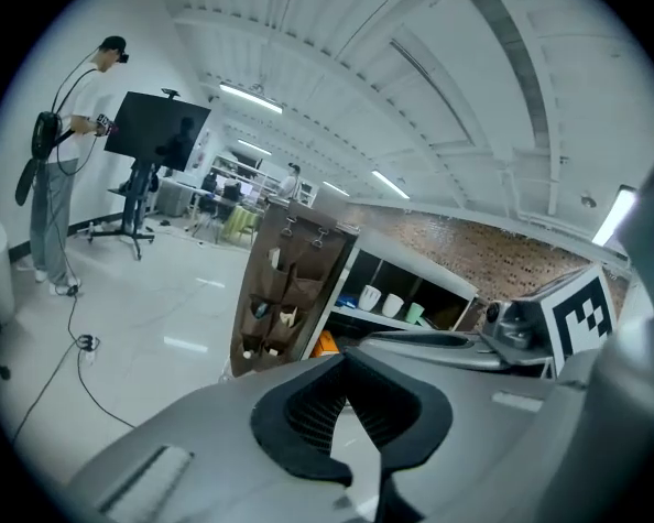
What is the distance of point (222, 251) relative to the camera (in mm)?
2371

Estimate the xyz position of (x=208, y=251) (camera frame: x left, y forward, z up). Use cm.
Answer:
(170.7, 213.8, 14.4)

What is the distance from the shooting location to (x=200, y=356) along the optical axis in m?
0.79

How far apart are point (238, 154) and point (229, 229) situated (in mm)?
2655

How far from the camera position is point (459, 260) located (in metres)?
2.67

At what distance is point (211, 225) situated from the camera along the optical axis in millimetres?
3080

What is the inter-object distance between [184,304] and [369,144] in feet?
11.66

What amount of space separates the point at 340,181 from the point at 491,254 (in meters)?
3.80

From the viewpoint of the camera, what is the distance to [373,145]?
2.66 metres

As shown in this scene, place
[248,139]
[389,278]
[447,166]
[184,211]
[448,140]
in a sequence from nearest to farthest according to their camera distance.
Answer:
[389,278] < [448,140] < [447,166] < [184,211] < [248,139]

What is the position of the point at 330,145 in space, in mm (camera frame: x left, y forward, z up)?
(-59, 3245, 2558)

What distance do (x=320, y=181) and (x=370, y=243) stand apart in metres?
4.34

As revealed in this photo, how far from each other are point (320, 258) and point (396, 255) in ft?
0.85

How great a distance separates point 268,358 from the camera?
0.65 meters

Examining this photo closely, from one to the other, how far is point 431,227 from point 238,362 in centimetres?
406.8

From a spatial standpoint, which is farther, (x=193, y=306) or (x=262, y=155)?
(x=262, y=155)

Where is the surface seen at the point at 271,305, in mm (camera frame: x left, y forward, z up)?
(199, 571, -157)

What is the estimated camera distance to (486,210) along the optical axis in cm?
242.0

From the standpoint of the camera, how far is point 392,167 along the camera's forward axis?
10.171 ft

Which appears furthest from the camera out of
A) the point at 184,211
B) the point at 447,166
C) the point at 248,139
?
the point at 248,139

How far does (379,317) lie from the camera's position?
2.112 feet

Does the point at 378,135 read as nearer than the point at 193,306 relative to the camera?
No

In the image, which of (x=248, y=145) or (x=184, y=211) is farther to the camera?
(x=248, y=145)
